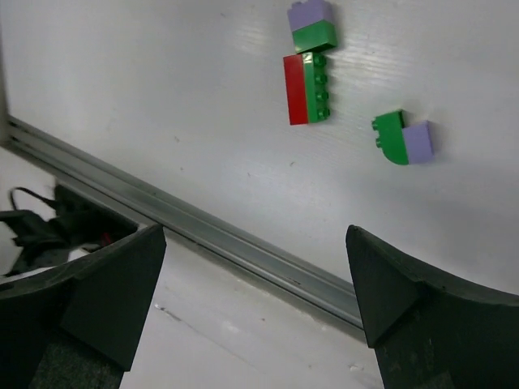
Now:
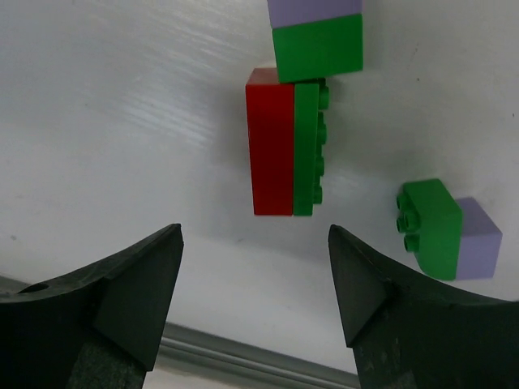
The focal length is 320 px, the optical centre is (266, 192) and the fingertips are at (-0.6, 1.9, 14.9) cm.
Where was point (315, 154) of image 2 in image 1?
[315, 95]
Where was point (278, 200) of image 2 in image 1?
[300, 115]
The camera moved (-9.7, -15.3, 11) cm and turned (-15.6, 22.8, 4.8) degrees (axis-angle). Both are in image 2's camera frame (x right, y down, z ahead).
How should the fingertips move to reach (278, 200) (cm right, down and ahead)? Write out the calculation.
In image 1: (300, 115)
Lens distortion: small
Corrected for the turn = (300, 115) rotated by (15.6, -22.8, -4.8) degrees = (153, 9)
Disparity in y = 9 − 200 = -191 px
Pixels from centre = 9 − 192 = -183 px
Depth = (focal length × move down − pixels from centre × move ahead) / disparity = (320 × (-15.3) − (-183) × 11) / (-191) = (-4896 − (-2013)) / (-191) = -2883 / (-191) = 15.1 cm
Right of the camera = (x − centre x) × depth / focal length = (278 − 266) × 15.1 / 320 = 0.6 cm
Down from the camera = (y − centre y) × depth / focal length = (200 − 192) × 15.1 / 320 = 0.4 cm
Offset = (right, down, depth) − fingertips = (0.6, 0.4, 15.1) − (-0.6, 1.9, 14.9) = (1.2, -1.5, 0.2) cm
Would the fingertips close on that exact spot? maybe
